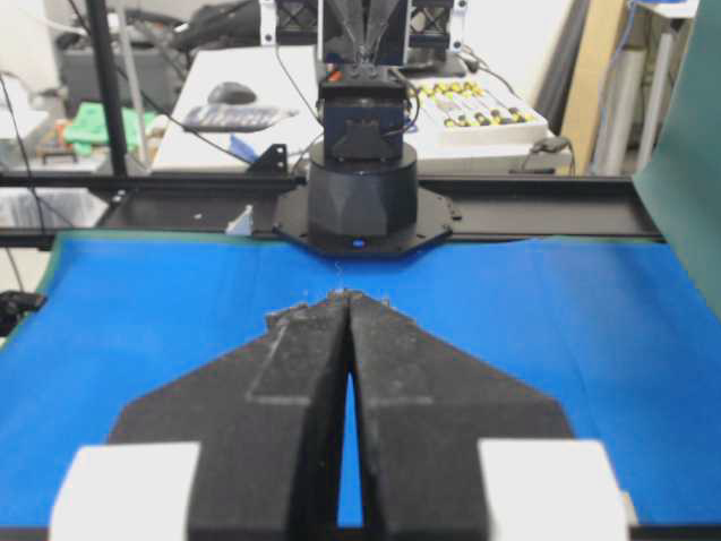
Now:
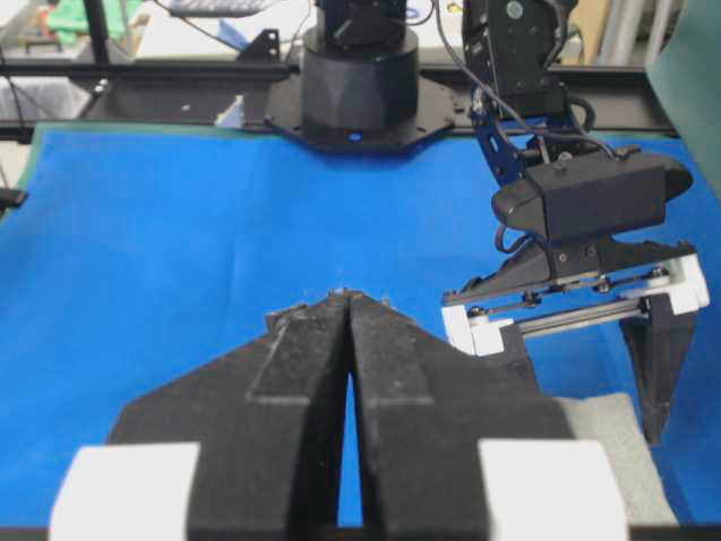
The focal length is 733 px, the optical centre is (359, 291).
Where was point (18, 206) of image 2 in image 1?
[37, 309]
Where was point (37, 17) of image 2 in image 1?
[55, 130]
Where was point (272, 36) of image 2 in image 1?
[280, 150]
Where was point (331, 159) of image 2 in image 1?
[335, 264]
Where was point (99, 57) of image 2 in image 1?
[117, 169]
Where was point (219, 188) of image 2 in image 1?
[228, 292]
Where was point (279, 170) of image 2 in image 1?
[285, 274]
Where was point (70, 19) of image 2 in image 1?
[87, 132]
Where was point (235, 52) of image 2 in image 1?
[245, 165]
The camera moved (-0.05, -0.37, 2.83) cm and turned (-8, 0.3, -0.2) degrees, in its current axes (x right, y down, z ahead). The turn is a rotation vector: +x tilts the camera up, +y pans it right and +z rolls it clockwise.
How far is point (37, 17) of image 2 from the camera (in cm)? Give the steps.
In image 1: (55, 130)
Lens distortion: small
Without the rotation = (55, 130) rotated by (8, -0.3, 0.2) degrees = (38, 17)
Shift in x = 38 - 37 = 1 px, too small to triangulate
Depth by eye ≈ 324.7 cm
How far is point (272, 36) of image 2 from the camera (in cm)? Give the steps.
In image 1: (280, 150)
Lens distortion: small
Without the rotation = (280, 150) rotated by (8, -0.3, 0.2) degrees = (274, 40)
Shift in y = 40 - 36 = 4 px, too small to triangulate
Depth by eye ≈ 94.0 cm
